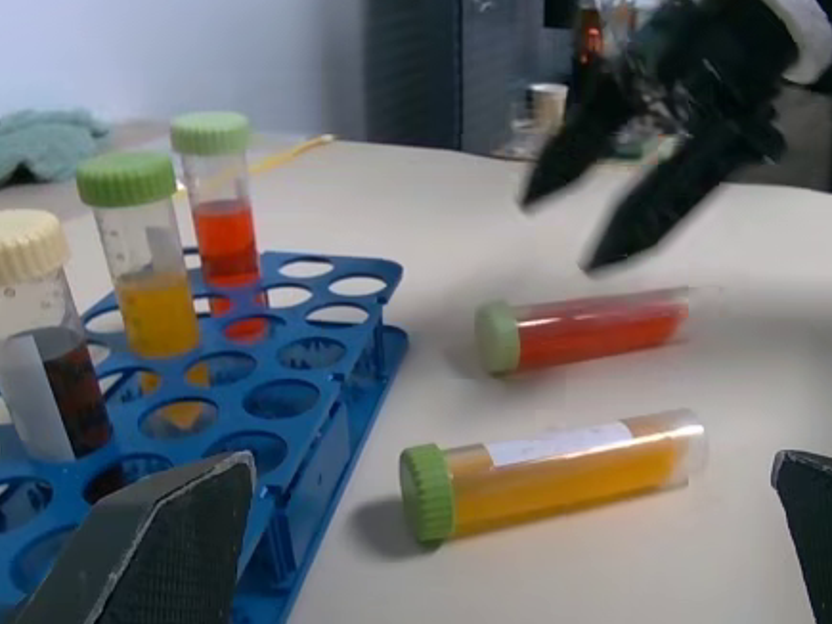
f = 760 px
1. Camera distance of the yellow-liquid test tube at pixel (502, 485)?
Around 26.1cm.
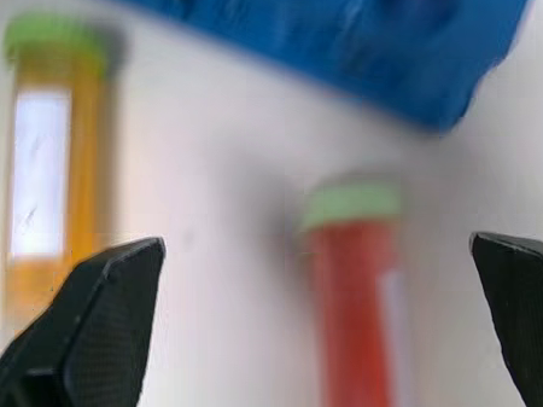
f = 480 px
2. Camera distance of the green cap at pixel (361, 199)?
Around 15.9cm.
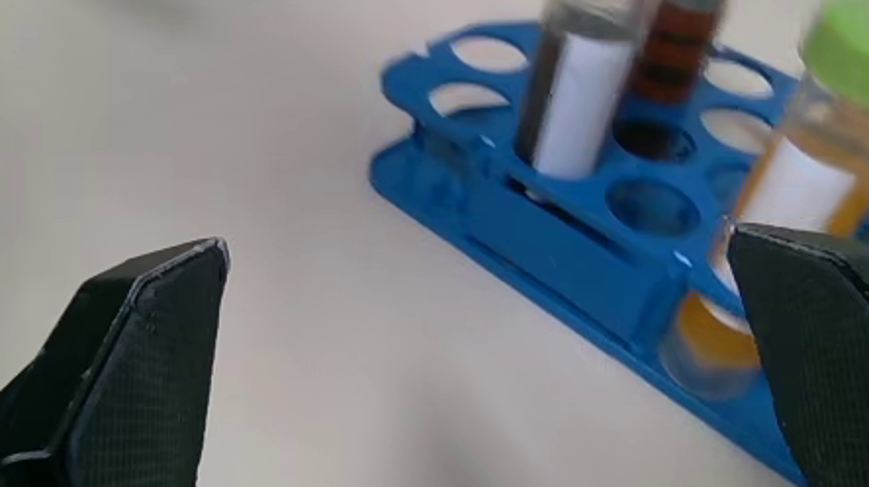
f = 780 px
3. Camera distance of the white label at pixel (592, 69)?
Around 20.7cm.
